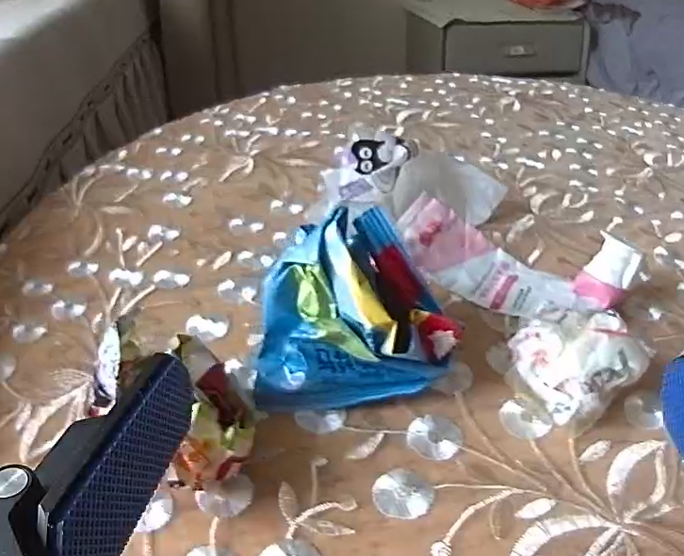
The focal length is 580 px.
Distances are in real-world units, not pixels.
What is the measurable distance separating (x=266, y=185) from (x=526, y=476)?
300 mm

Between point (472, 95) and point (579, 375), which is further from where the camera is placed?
point (472, 95)

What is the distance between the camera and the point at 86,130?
2.206ft

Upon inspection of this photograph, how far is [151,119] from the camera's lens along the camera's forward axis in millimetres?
1011

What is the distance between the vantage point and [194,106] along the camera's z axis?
1175 millimetres

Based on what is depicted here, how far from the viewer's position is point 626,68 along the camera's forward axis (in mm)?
1318

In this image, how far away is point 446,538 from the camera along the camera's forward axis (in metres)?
0.203

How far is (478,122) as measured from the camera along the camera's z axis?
1.740ft

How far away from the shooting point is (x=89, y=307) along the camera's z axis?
326 millimetres

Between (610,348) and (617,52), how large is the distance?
4.716 ft

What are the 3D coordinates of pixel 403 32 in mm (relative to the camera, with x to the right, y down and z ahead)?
(184, -775, 1720)

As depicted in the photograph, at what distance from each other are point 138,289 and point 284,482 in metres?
0.166

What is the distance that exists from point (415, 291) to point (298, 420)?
78mm

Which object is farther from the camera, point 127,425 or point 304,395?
point 304,395

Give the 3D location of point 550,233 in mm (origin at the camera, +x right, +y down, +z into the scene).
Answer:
(139, -28, 370)

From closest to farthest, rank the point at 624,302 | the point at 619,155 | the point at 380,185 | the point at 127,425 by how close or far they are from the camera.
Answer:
the point at 127,425 < the point at 624,302 < the point at 380,185 < the point at 619,155

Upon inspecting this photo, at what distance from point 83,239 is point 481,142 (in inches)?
13.49

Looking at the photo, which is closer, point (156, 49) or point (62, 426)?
point (62, 426)

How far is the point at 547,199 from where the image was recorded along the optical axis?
16.08 inches

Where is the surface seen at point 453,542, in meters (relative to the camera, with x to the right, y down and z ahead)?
(0.039, 0.102, 0.202)

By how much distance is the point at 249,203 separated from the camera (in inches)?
16.51

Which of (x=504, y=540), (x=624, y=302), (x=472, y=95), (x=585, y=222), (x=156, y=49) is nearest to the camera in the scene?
(x=504, y=540)

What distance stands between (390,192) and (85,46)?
574 mm
